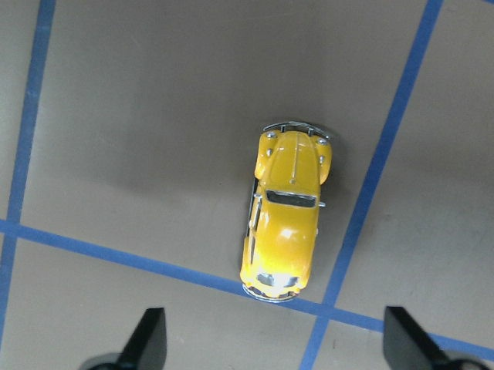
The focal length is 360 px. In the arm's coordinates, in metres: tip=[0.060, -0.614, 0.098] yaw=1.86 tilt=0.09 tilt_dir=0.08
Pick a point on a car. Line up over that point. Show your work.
Car: at (294, 152)
Going straight down, the gripper lands at: (271, 262)
Offset right in the picture ≈ 0.015 m
Offset up in the picture ≈ 0.065 m
Picture right, in the arm's axes = (cos(yaw), sin(yaw)) = (cos(1.86), sin(1.86)) = (-0.285, 0.958)
Picture up, in the arm's axes = (-sin(yaw), cos(yaw)) = (-0.958, -0.285)
Move = offset right × picture right + offset up × picture up = 0.015 × (-0.285, 0.958) + 0.065 × (-0.958, -0.285) = (-0.067, -0.004) m
Goal = tip + move = (0.060, -0.614) + (-0.067, -0.004) = (-0.007, -0.618) m
Length of the move = √((-0.067)² + (-0.004)²) = 0.067 m
Lined up before moving (within 0.02 m)? 0.067 ≥ 0.02, so no
